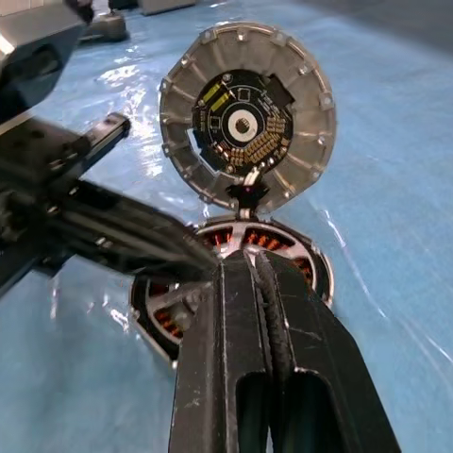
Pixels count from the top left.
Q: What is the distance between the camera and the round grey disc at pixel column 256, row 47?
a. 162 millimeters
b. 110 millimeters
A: a
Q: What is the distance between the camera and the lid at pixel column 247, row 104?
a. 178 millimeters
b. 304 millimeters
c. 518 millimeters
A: a
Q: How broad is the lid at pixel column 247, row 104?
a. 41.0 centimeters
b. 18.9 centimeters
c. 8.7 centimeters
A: c
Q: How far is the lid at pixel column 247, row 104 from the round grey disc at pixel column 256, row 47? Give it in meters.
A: 0.026 meters
